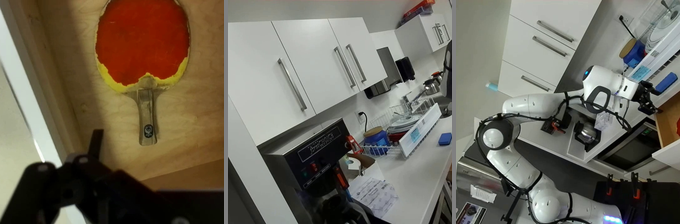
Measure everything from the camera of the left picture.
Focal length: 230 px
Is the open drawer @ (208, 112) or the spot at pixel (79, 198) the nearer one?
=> spot at pixel (79, 198)
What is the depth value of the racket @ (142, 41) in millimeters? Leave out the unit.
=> 351
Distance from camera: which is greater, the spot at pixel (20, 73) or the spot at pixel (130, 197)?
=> spot at pixel (20, 73)
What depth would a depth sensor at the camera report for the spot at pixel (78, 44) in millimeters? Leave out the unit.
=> 347
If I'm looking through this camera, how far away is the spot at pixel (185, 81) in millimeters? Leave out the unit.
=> 388
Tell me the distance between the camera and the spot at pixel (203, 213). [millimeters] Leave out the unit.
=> 82
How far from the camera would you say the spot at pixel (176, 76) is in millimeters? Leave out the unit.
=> 376
